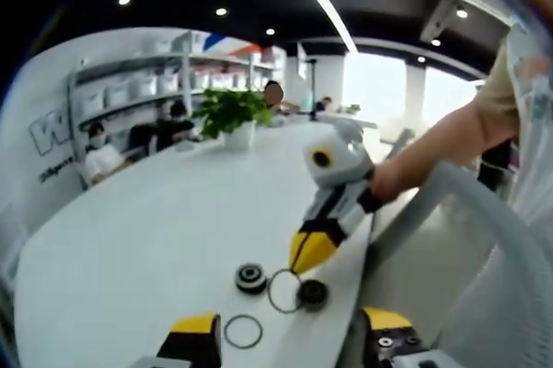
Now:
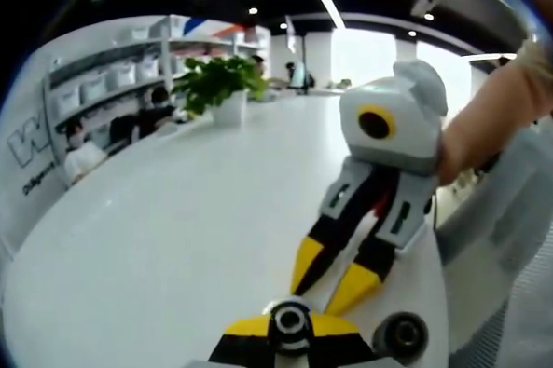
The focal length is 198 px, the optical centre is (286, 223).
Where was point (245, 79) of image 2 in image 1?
[253, 113]
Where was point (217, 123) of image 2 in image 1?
[228, 147]
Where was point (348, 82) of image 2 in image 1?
[357, 107]
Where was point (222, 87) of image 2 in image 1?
[234, 117]
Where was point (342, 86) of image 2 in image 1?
[352, 110]
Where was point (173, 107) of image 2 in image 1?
[191, 123]
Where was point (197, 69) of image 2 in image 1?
[214, 98]
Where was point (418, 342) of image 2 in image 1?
[319, 295]
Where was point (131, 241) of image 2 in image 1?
[161, 232]
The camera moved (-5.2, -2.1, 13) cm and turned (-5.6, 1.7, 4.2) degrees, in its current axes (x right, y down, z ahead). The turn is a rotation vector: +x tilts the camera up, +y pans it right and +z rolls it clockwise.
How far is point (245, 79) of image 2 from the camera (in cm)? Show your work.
In image 1: (253, 113)
Lens distortion: too large to triangulate
Depth by eye ≈ 53.5 cm
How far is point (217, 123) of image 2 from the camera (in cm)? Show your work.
In image 1: (228, 147)
Lens distortion: too large to triangulate
Depth by eye ≈ 66.3 cm
